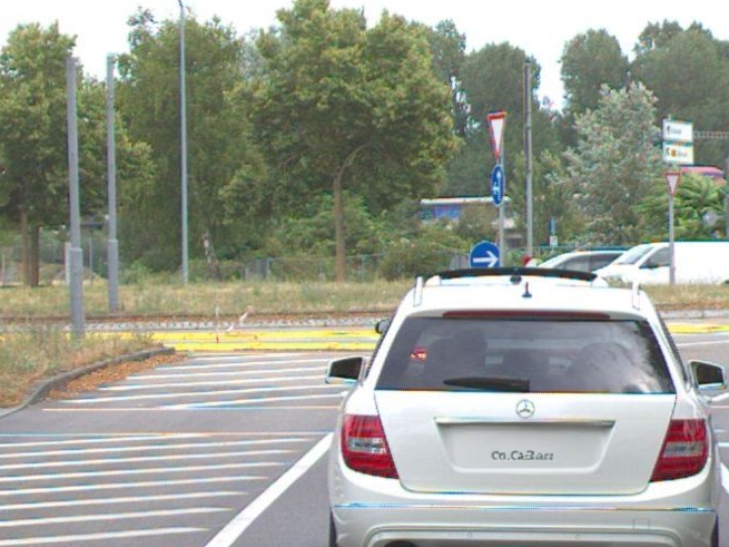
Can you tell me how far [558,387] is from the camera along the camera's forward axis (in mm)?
16390

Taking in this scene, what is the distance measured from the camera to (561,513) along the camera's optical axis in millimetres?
16241

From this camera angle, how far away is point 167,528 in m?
21.5

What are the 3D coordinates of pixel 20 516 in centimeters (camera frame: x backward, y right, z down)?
(-2239, -200, 141)

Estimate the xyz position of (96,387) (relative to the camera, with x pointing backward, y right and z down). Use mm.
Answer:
(-37466, -2618, 1107)

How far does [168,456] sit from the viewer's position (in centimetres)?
2801

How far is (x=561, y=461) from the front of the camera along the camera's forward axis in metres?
16.3

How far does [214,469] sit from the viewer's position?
2678 cm

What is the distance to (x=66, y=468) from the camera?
26.9m

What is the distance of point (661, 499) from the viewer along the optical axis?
1629cm

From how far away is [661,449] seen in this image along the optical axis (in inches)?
641
